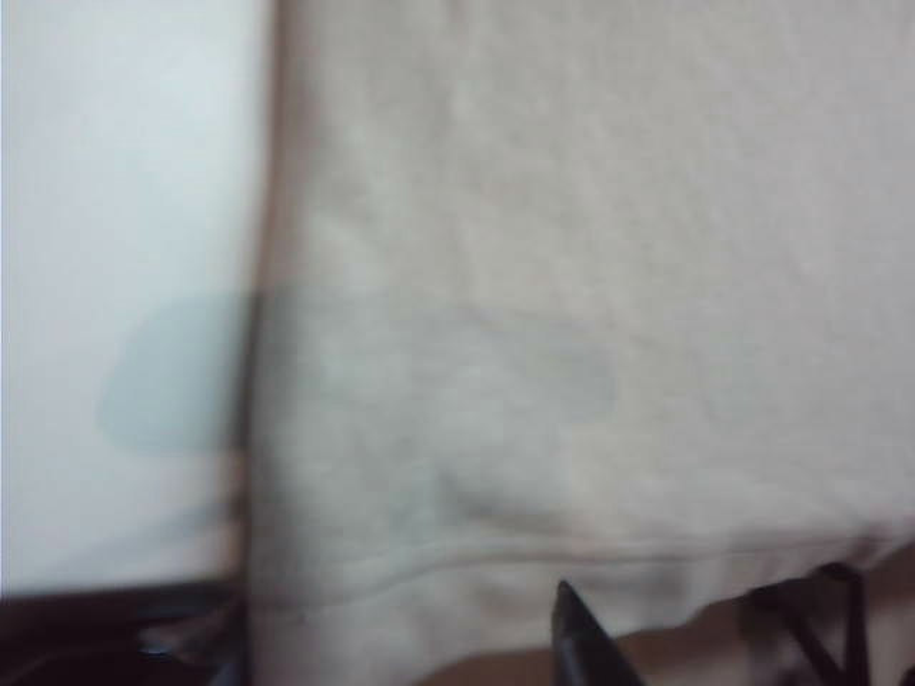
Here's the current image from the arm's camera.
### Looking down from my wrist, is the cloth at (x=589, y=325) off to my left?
no

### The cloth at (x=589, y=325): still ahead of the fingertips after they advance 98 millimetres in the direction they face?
no

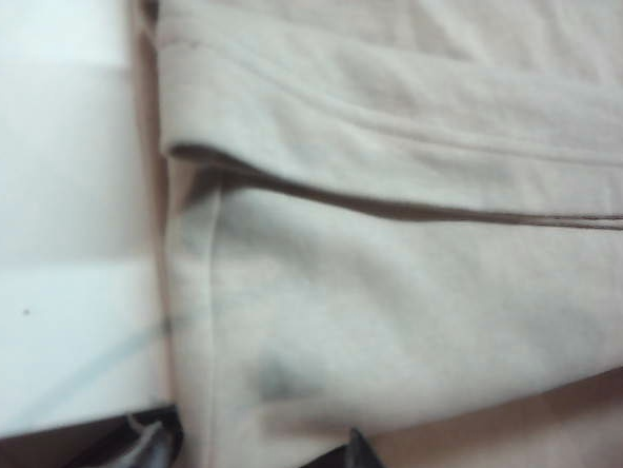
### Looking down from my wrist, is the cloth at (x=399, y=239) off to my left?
no

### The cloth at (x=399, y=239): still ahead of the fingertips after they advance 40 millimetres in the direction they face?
yes

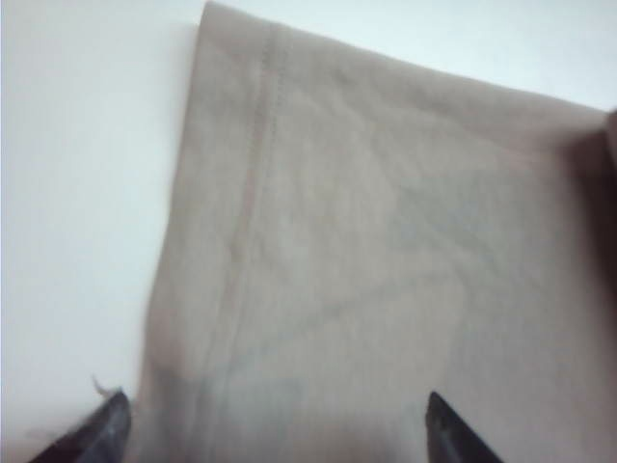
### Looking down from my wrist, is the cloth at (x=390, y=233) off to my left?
no

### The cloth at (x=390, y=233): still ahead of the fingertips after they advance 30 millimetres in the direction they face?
yes

